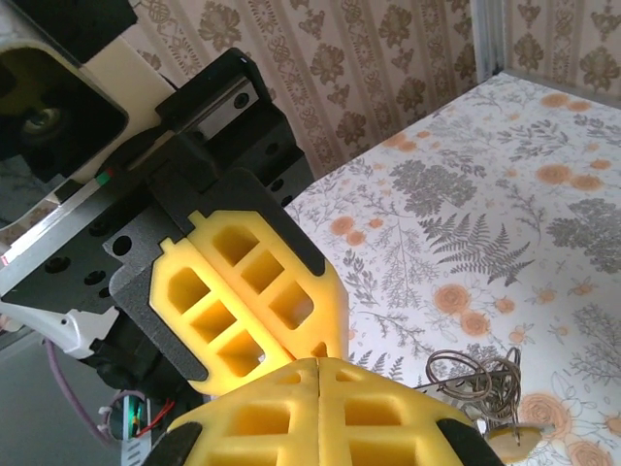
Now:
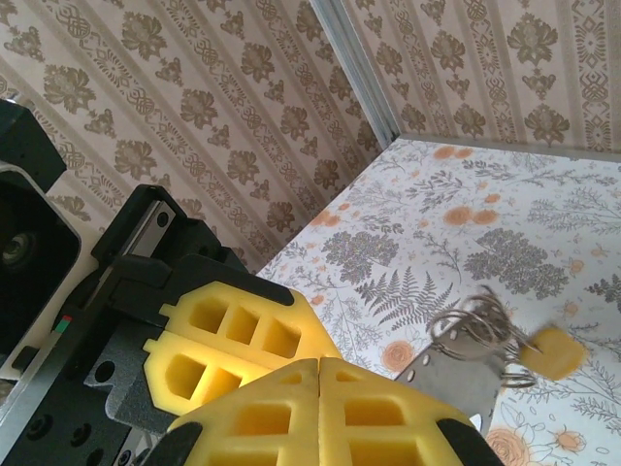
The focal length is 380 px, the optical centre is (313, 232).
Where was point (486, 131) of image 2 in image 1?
[614, 86]
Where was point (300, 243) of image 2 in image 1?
[367, 161]
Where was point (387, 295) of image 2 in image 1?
[453, 237]
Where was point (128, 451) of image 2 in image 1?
moved
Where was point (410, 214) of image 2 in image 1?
[498, 159]
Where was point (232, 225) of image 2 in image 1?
[301, 125]
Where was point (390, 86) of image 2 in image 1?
[516, 7]
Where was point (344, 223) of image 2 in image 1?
[420, 152]
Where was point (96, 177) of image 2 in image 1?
[178, 37]
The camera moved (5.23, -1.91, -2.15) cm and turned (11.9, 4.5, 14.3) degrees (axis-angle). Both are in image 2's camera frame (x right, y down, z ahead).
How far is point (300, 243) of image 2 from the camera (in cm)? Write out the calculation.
Same point in image 1: (367, 161)
Lens distortion: small
Corrected for the turn = (367, 161) rotated by (-11.9, -4.5, -14.3) degrees = (327, 233)
Shift in x = 327 - 300 = 27 px
Pixels from centre = 327 - 313 = 14 px
Depth = (focal length × move right - pixels from centre × move ahead) / shift = (380 × 5.23 - 14 × (-2.15)) / 27 = (1987.4 - (-30.1)) / 27 = 2017.5 / 27 = 74.7 cm
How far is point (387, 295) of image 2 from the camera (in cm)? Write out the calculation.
Same point in image 1: (453, 237)
Lens distortion: small
Corrected for the turn = (453, 237) rotated by (-11.9, -4.5, -14.3) degrees = (429, 284)
Shift in x = 429 - 387 = 42 px
Pixels from centre = 429 - 313 = 116 px
Depth = (focal length × move right - pixels from centre × move ahead) / shift = (380 × 5.23 - 116 × (-2.15)) / 42 = (1987.4 - (-249.4)) / 42 = 2236.8 / 42 = 53.3 cm
